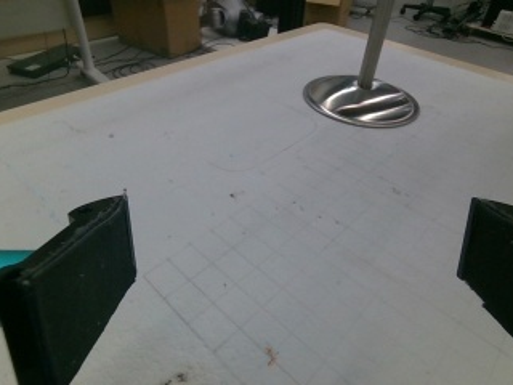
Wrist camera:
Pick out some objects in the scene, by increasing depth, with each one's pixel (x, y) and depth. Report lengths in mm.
silver metal stand: [364, 100]; 444 mm
cardboard box: [165, 28]; 2153 mm

